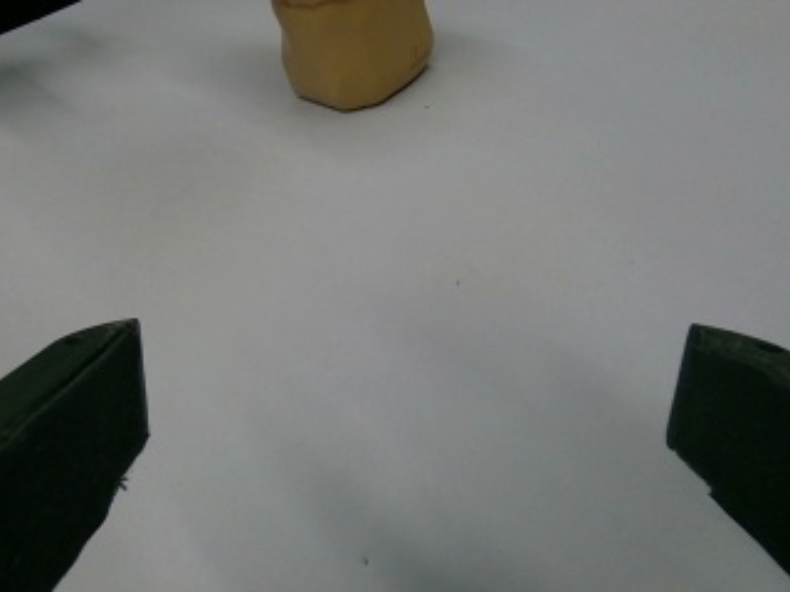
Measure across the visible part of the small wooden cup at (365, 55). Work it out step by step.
Actual span ≈ 8.0 cm
Opposite edges: (282, 55), (428, 55)
Span in the image = 428 - 282 = 146 px
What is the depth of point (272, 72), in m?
0.347
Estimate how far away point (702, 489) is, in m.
0.136
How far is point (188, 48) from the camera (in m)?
0.401
